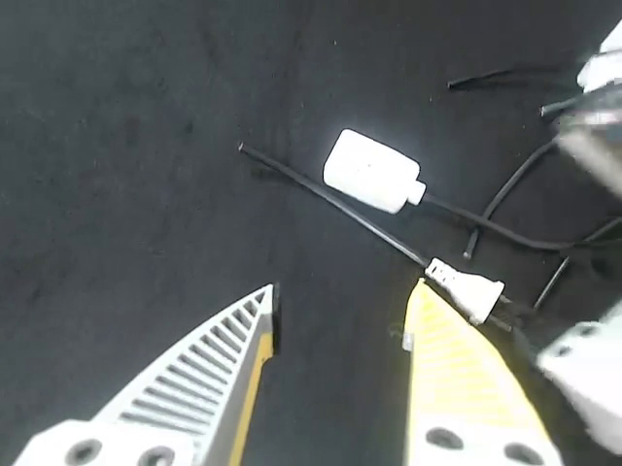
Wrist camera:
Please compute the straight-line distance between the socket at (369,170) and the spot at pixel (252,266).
86 mm.
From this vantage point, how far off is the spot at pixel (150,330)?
246 mm.
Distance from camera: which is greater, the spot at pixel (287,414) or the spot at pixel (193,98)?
The spot at pixel (193,98).
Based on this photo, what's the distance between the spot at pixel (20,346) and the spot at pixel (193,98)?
176 mm.
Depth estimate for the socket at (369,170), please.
247 mm.
